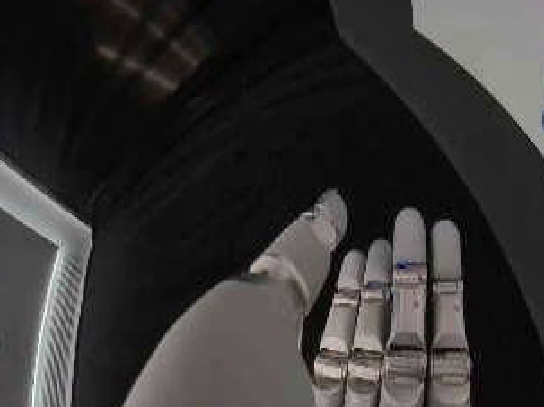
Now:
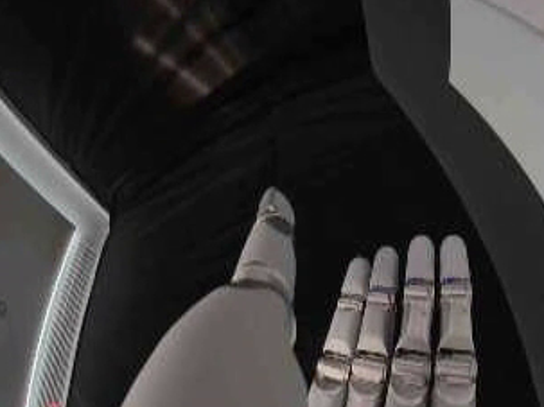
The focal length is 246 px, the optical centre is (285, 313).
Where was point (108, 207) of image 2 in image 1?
[89, 220]
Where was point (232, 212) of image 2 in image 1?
[212, 202]
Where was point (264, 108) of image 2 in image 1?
[234, 94]
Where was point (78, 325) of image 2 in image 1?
[72, 345]
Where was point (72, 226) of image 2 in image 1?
[55, 246]
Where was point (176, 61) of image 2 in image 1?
[141, 63]
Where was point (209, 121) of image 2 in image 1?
[180, 116]
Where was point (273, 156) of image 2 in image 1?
[248, 139]
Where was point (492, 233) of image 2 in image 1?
[474, 173]
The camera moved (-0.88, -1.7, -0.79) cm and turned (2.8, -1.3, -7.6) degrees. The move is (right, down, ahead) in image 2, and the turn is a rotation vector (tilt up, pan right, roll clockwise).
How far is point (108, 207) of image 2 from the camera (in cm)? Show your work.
Match in image 1: (89, 220)
Lens distortion: too large to triangulate
Estimated depth ≈ 133.8 cm
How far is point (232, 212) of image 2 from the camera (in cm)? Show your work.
Match in image 1: (212, 202)
Lens distortion: too large to triangulate
Estimated depth ≈ 91.6 cm
